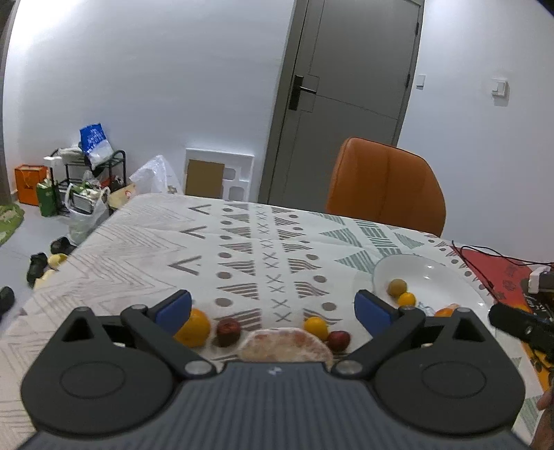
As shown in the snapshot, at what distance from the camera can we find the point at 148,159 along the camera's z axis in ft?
5.244

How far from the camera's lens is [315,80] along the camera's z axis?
1.419m

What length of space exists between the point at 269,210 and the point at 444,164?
3.833 ft

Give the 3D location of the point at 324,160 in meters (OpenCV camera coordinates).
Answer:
(0.338, -0.479, 1.673)

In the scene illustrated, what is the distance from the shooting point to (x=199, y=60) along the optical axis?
1316 millimetres

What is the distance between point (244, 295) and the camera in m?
0.284

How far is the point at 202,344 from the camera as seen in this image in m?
0.221

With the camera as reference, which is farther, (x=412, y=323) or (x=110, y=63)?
(x=110, y=63)

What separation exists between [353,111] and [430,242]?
4.282ft

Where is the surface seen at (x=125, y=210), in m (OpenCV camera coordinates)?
(-0.266, -0.037, 0.407)

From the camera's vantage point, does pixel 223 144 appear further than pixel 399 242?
Yes

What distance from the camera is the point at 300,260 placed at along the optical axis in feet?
1.177

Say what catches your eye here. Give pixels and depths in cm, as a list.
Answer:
- peeled pale citrus fruit [284,346]: 22.2 cm
- round white plate [433,277]: 34.9 cm
- patterned-cloth worktop [242,249]: 36.9 cm

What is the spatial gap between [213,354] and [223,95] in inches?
62.59

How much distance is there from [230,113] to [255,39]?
1.720ft

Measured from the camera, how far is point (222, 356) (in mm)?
215

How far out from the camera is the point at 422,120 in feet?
4.304

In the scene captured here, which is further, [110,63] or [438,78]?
[110,63]
